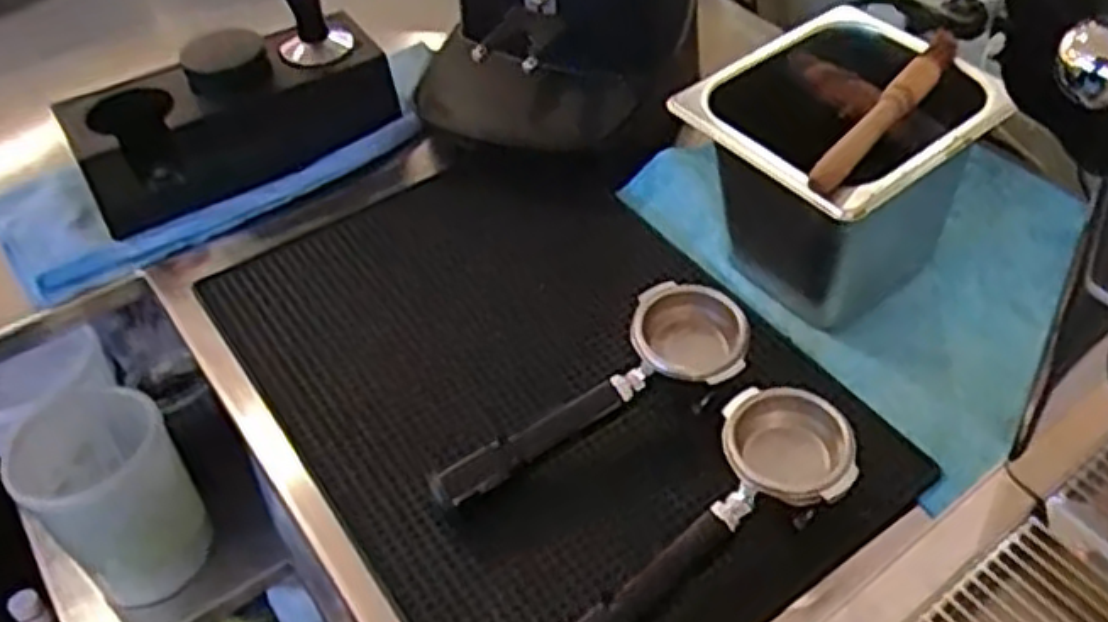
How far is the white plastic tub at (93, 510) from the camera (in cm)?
96.4
